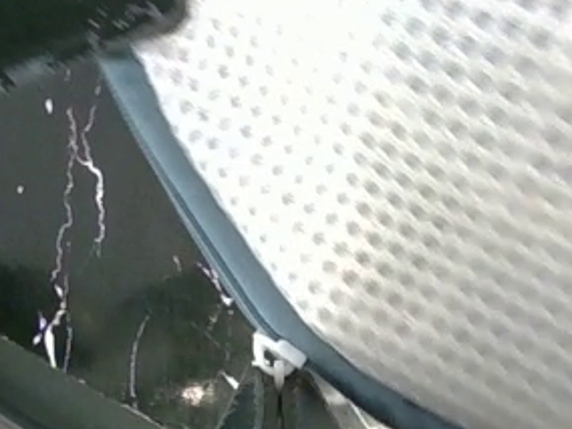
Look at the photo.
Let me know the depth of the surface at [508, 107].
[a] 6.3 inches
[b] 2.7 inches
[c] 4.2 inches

[c] 4.2 inches

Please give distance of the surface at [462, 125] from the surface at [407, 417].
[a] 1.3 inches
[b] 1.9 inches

[b] 1.9 inches

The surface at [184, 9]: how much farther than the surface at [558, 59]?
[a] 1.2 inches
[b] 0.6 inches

[a] 1.2 inches

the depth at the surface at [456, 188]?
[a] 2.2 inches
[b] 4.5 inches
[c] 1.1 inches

[b] 4.5 inches

